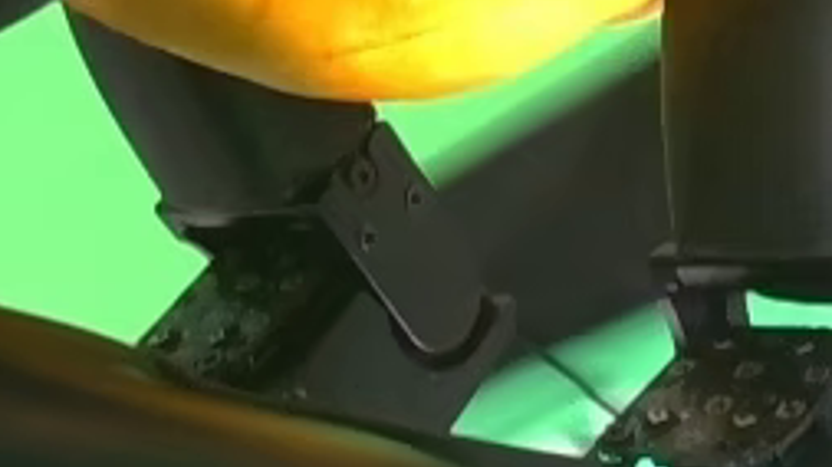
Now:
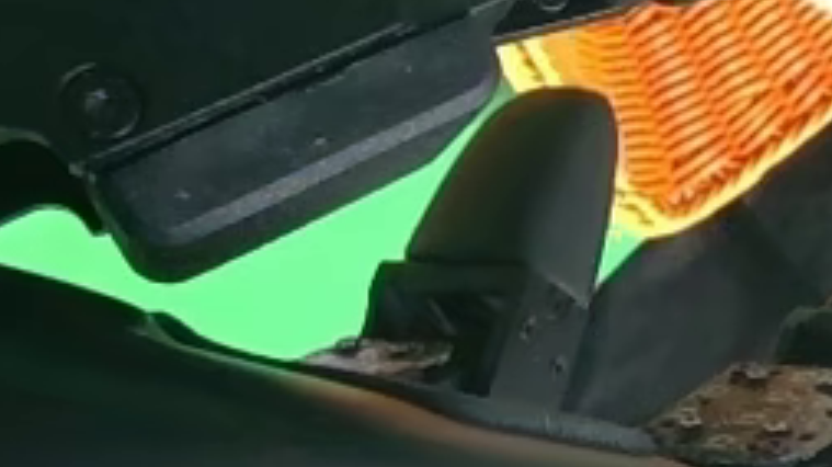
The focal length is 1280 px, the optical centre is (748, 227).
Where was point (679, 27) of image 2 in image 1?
out of view
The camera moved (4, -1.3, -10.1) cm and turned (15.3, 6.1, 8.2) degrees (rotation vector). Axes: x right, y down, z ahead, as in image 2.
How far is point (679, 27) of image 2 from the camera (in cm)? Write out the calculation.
In image 1: out of view, so can't triangulate
Estimated depth ≈ 49.3 cm
